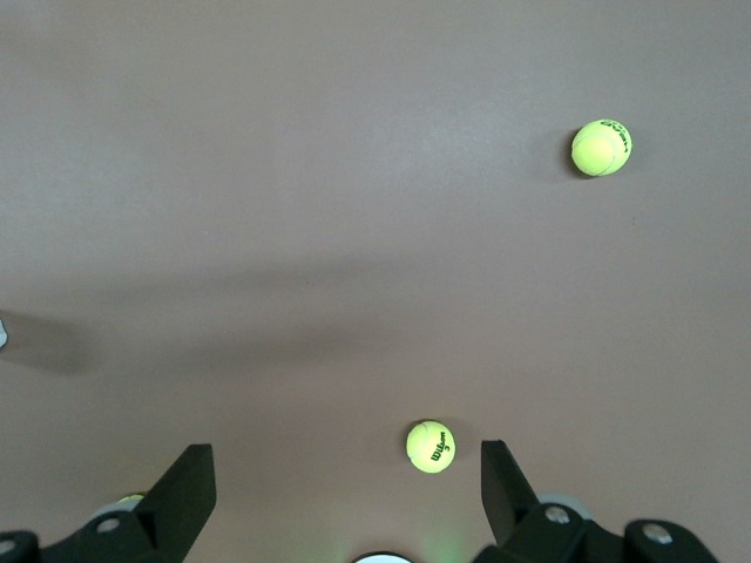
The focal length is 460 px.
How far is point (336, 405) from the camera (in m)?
0.67
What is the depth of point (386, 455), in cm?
68.2
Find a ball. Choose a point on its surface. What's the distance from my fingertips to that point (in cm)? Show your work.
Where the fingertips would meet: at (348, 448), depth ≈ 16.4 cm
Ball: at (601, 147), depth ≈ 52.9 cm
Ahead = object depth - fingertip depth = 52.9 - 16.4 = 36.5 cm
Right of the fingertips ≈ 27.2 cm
Down from the fingertips ≈ -22.0 cm
Distance = √(ahead² + right² + down²) = √(36.5² + 27.2² + (-22.0)²) = 50.6 cm
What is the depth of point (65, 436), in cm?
68.9
